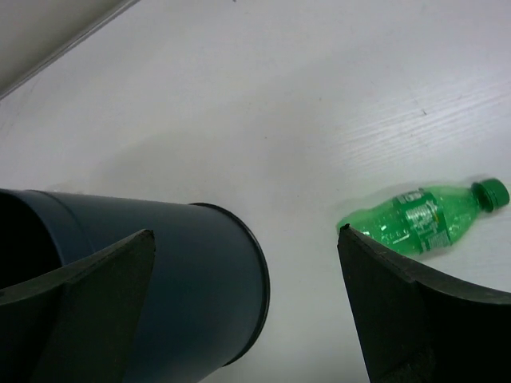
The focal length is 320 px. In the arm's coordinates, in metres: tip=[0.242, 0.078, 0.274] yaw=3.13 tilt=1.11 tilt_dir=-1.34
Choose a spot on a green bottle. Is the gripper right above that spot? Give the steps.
Green bottle: at (423, 219)
Where the gripper would land: (350, 243)
Offset right in the image ≈ 0.078 m
Offset up in the image ≈ 0.019 m
Image right, in the arm's axes = (cos(yaw), sin(yaw)) = (cos(3.13), sin(3.13)) = (-1.000, 0.012)
Image up, in the arm's axes = (-sin(yaw), cos(yaw)) = (-0.012, -1.000)
Move = offset right · image right + offset up · image up = 0.078 · (-1.000, 0.012) + 0.019 · (-0.012, -1.000) = (-0.078, -0.018) m
Target = tip + move = (0.242, 0.078) + (-0.078, -0.018) = (0.164, 0.060) m
Distance to move = √((-0.078)² + (-0.018)²) = 0.080 m
Lined up (within 0.02 m)? 0.080 ≥ 0.02, so no
